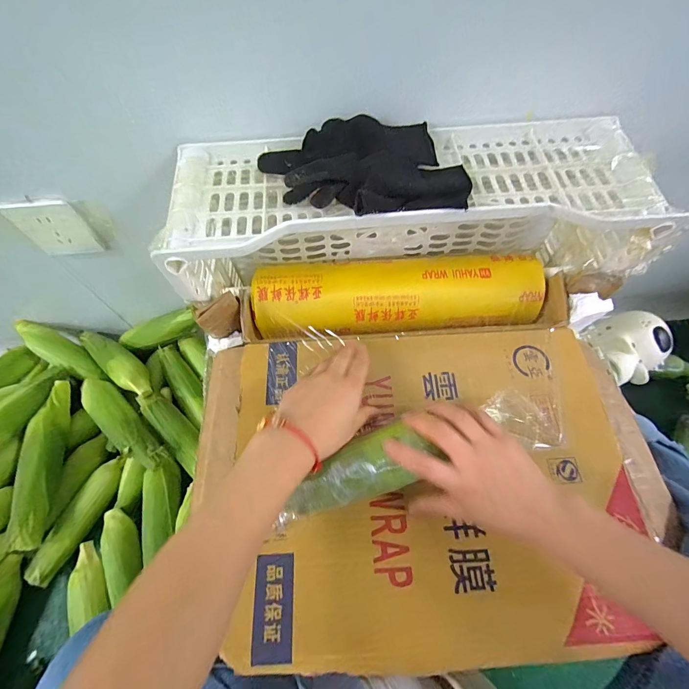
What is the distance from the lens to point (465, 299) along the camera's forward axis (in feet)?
1.59

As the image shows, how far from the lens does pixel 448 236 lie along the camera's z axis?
525 millimetres

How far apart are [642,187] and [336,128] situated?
1.071 feet

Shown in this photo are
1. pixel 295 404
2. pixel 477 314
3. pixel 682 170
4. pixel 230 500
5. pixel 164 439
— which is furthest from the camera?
pixel 682 170

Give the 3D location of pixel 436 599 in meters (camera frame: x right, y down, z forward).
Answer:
(0.087, 0.239, 0.324)

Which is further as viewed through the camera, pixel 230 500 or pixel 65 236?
pixel 65 236

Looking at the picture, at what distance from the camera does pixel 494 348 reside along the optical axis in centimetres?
43.9

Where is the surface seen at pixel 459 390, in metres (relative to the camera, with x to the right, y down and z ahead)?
(0.138, 0.055, 0.415)

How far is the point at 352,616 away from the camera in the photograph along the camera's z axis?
0.32m

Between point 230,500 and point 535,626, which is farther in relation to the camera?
point 535,626

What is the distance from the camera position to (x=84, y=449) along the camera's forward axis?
62.9 cm

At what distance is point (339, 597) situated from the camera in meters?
0.33

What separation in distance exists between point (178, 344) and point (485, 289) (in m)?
0.60

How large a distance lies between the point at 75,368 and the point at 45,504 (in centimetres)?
24.6

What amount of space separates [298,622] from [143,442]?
405mm

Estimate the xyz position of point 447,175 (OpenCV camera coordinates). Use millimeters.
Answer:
(107, -175, 357)

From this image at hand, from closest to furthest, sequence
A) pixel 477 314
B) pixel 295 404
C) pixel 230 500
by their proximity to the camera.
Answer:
1. pixel 230 500
2. pixel 295 404
3. pixel 477 314

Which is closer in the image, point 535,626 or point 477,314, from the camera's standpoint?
point 535,626

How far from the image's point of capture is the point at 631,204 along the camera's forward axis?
35.5cm

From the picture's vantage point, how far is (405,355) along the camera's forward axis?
1.420ft

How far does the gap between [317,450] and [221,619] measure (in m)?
0.12

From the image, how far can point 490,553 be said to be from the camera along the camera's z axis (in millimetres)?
341

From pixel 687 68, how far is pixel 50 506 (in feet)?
6.99
